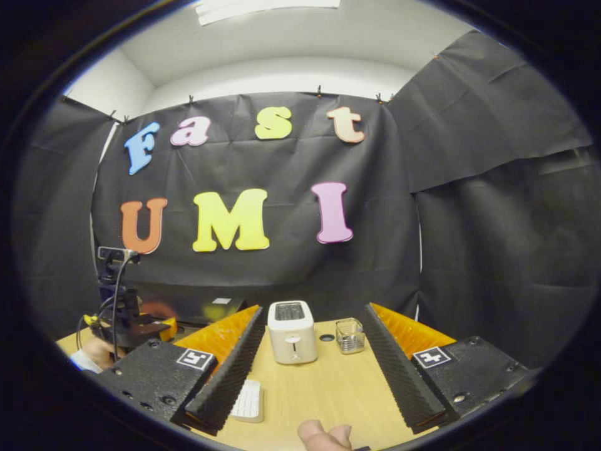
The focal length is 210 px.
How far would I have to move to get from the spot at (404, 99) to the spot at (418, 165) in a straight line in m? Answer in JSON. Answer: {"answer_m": 0.473}
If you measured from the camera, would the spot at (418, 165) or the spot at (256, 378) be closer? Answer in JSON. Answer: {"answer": "spot at (256, 378)"}
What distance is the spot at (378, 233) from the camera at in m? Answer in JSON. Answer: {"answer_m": 0.897}
